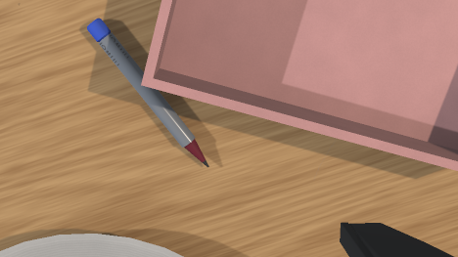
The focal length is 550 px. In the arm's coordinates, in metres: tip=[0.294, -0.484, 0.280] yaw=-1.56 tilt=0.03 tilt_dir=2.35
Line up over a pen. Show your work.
Pen: at (146, 93)
Going straight down, the gripper lands at: (183, 94)
Offset right in the picture ≈ -0.020 m
Offset up in the picture ≈ 0.002 m
Picture right, in the arm's axes = (cos(yaw), sin(yaw)) = (cos(-1.56), sin(-1.56)) = (0.011, -1.000)
Picture up, in the arm's axes = (-sin(yaw), cos(yaw)) = (1.000, 0.011)
Move = offset right · picture right + offset up · picture up = -0.020 · (0.011, -1.000) + 0.002 · (1.000, 0.011) = (0.002, 0.020) m
Target = tip + move = (0.294, -0.484) + (0.002, 0.020) = (0.296, -0.464) m
Distance to move = √(0.002² + 0.020²) = 0.02010 m
Lined up before the move (within 0.02 m)? 0.02010 ≥ 0.02, so no
